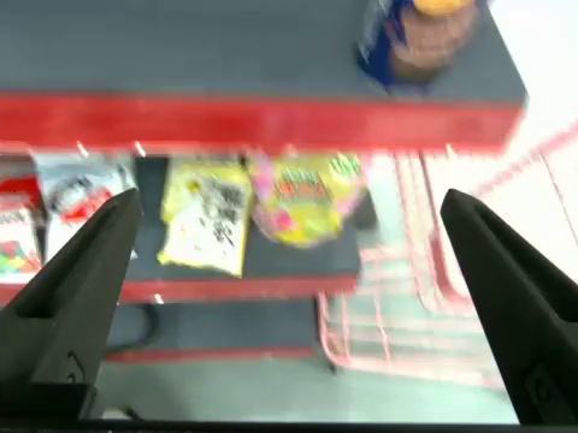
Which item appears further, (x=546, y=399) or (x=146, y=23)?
(x=146, y=23)

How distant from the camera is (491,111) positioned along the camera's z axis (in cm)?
30.0

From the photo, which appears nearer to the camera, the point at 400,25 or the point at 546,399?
the point at 546,399

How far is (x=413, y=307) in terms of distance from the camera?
3.840 feet

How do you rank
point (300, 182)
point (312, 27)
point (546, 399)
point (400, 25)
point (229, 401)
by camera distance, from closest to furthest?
point (546, 399) → point (400, 25) → point (312, 27) → point (300, 182) → point (229, 401)

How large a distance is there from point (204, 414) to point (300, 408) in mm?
248

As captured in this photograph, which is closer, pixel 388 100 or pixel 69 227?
pixel 388 100

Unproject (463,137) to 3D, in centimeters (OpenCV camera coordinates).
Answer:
(13.2, -6.0, 31.4)

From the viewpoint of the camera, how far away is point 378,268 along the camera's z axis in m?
1.19

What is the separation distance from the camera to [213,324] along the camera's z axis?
0.98 meters

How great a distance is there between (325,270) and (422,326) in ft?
2.02

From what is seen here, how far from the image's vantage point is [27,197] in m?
0.60

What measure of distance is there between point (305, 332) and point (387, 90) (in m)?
0.81

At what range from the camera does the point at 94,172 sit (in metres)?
0.63

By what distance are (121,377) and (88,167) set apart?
24.03 inches

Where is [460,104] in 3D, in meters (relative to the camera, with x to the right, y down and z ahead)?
(0.122, -0.080, 0.293)

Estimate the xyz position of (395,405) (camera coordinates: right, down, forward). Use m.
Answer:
(0.278, 0.500, 1.069)

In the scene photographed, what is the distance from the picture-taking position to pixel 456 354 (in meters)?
1.14

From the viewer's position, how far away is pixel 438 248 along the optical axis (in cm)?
48.5

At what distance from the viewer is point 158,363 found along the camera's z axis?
1011mm

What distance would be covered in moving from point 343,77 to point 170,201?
0.45 m

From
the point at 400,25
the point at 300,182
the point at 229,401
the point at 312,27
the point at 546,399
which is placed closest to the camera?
the point at 546,399

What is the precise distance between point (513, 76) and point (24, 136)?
0.36 m
